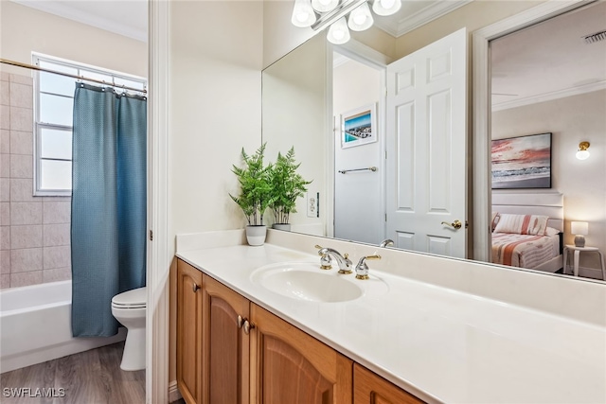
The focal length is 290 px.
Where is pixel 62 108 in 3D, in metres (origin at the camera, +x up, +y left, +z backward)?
(0.81, 2.06, -2.46)

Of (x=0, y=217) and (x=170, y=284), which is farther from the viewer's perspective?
(x=0, y=217)

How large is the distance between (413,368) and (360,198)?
0.90 m

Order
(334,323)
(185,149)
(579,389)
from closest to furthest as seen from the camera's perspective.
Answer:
(579,389) < (334,323) < (185,149)

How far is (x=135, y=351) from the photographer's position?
184 centimetres

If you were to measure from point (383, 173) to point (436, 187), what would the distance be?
24 cm

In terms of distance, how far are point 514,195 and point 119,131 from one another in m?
2.50

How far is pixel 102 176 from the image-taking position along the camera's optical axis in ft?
6.82

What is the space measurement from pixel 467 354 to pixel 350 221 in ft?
2.80

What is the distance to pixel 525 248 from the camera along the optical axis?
790 mm

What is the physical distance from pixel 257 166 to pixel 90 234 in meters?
1.35

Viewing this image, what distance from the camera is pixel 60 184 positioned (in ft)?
7.97

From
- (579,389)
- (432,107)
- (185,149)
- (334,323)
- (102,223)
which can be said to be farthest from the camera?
(102,223)

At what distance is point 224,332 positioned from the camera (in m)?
1.01

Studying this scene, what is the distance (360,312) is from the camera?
0.69 m

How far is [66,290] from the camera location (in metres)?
2.34

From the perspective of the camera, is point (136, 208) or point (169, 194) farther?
point (136, 208)

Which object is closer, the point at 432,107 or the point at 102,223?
the point at 432,107

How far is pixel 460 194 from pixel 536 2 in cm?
56

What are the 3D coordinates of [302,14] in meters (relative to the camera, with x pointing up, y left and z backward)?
(0.97, 0.00, -1.47)

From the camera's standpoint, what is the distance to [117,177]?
7.19 ft

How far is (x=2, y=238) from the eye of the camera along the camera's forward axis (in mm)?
2154

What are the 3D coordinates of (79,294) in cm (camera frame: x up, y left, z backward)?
(-65, 157, -201)
